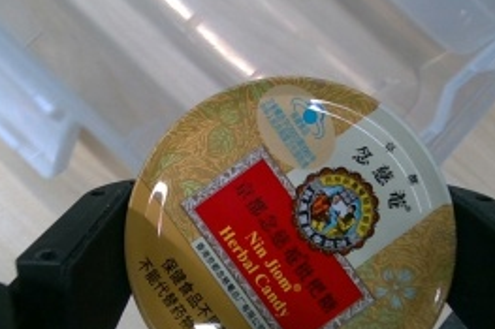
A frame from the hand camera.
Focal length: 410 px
The camera sees the red label at a depth of 7 cm.
The real-world length of the red label comes to approximately 3 cm.
The camera sees the round candy tin at a depth of 7 cm.
